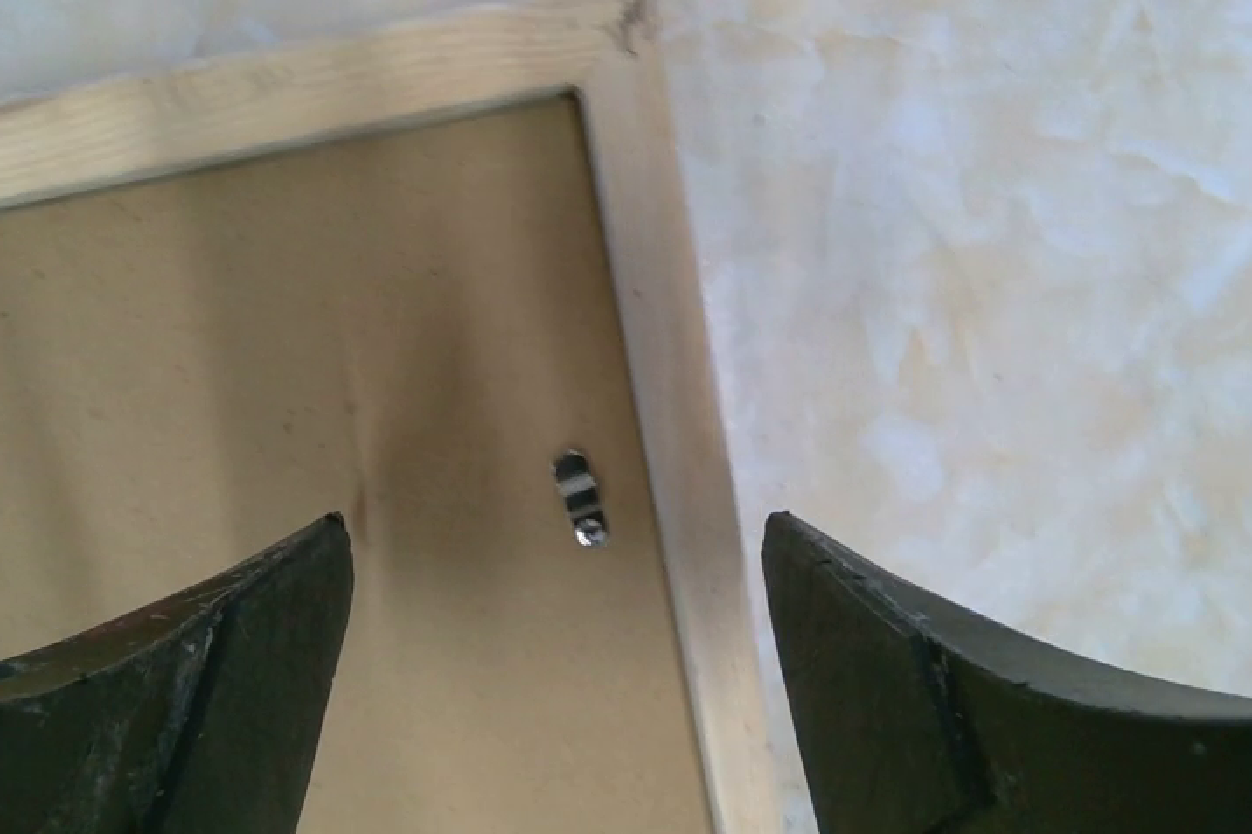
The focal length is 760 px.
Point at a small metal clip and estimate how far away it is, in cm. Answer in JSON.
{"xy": [569, 467], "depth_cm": 16.1}
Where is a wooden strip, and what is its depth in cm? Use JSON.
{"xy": [126, 130], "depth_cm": 12.6}
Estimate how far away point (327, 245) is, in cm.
14.6
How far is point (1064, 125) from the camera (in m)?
0.17
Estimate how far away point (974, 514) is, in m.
0.19
